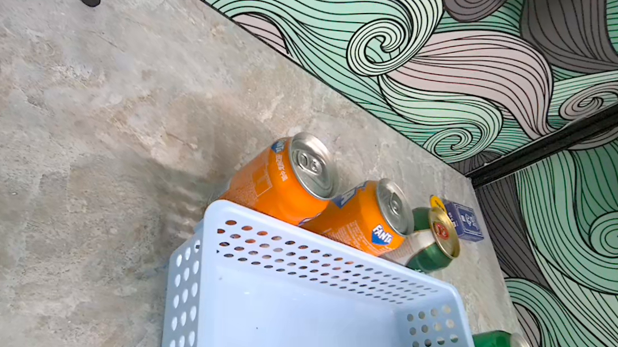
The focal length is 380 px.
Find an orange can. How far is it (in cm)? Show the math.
Location: (284, 183)
Edges: (258, 155), (309, 219)
Size in the image = sqrt((309 - 258)**2 + (219 - 155)**2) = 82 px
Actual size ~ 6.1 cm
Depth = focal length * actual size / size in the image = 380 * 6.1 / 82 = 28.3 cm
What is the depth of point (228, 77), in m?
0.46
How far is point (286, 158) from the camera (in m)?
0.28
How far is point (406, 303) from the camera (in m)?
0.46
